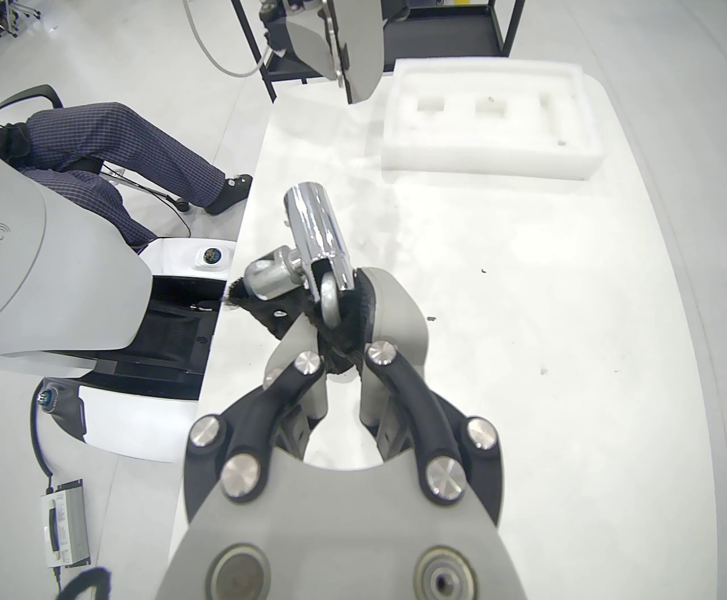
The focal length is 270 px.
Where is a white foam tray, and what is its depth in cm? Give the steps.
Location: (493, 119)
Edge pixels: (385, 110), (600, 123)
Size in pixels = sqrt((600 - 385)^2 + (123 - 110)^2) = 215 px
Physical size: about 31.0 cm
Distance = focal length * physical size / size in pixels = 270 * 31.0 / 215 = 38.9 cm
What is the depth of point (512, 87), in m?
0.40
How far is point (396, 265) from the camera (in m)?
0.37
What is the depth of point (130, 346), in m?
0.68
